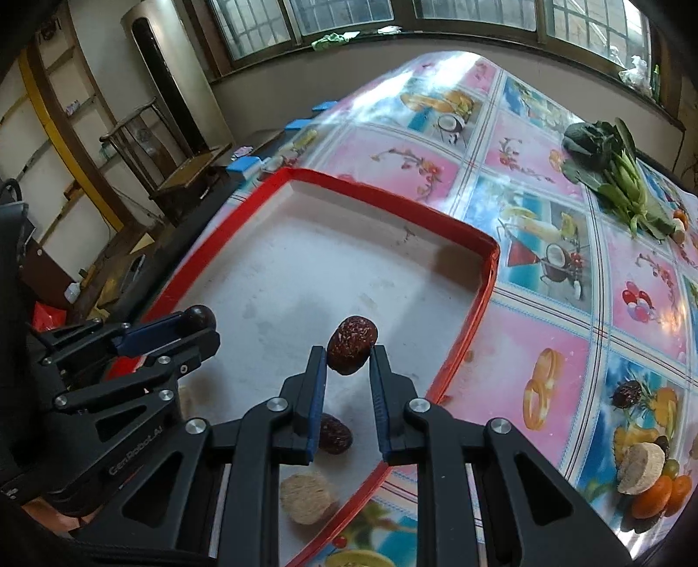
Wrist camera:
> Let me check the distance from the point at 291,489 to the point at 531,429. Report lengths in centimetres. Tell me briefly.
13.8 cm
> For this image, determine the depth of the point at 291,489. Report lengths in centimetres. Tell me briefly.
About 10.7 cm.
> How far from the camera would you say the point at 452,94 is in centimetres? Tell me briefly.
I'd say 27.0 cm.
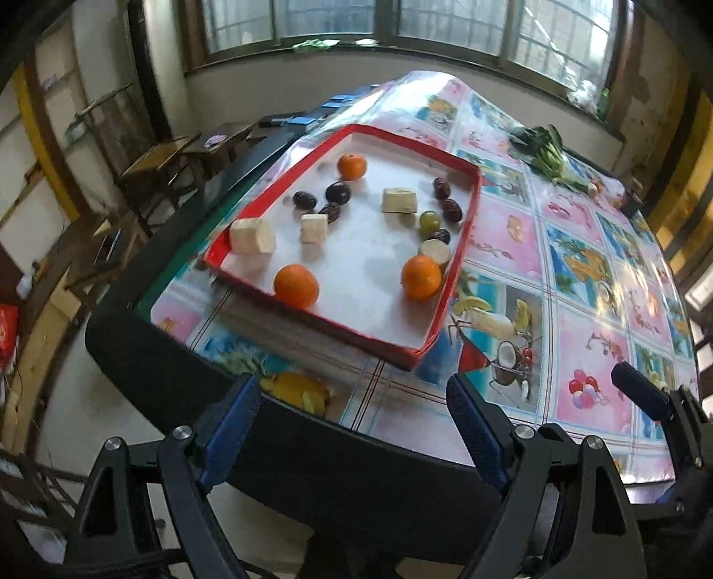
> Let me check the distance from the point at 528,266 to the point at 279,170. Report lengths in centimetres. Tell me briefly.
33.3 cm
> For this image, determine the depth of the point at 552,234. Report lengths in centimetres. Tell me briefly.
About 29.8 cm.
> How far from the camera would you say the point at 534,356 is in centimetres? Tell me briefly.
I'd say 20.4 cm.
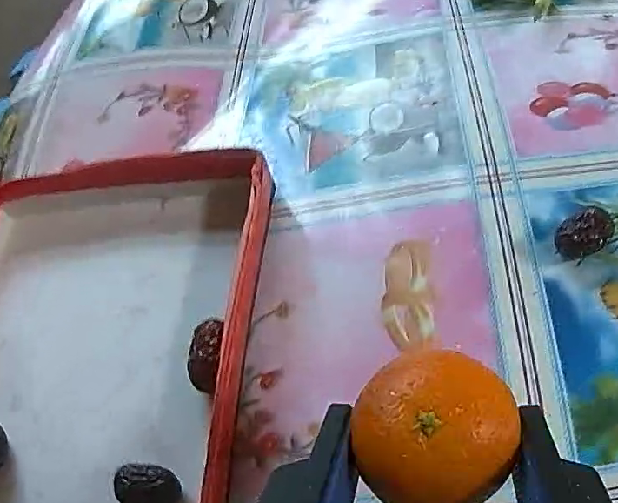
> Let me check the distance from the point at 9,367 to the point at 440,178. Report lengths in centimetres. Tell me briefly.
24.8 cm
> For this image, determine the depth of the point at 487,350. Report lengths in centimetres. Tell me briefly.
About 19.1 cm.
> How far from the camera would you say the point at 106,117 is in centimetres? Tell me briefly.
I'd say 34.2 cm.
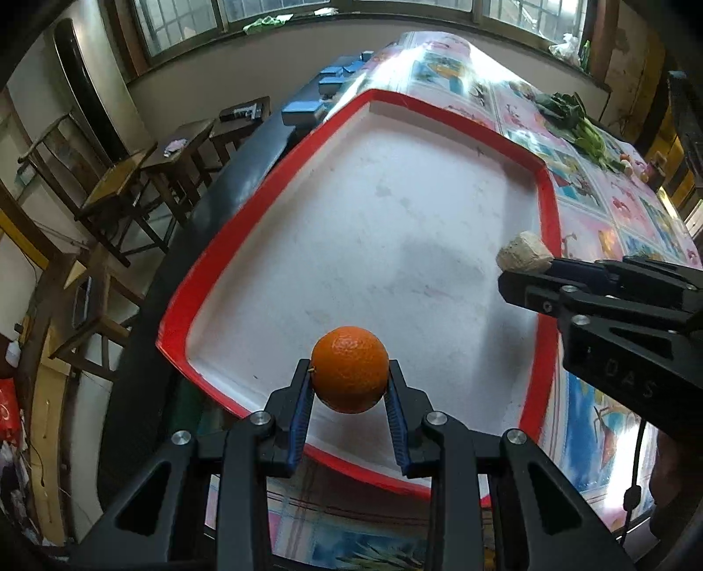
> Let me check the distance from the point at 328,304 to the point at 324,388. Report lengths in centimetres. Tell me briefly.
6.8 cm
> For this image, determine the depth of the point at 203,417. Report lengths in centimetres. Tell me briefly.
About 14.0 cm.
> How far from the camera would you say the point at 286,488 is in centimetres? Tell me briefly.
I'd say 12.1 cm.
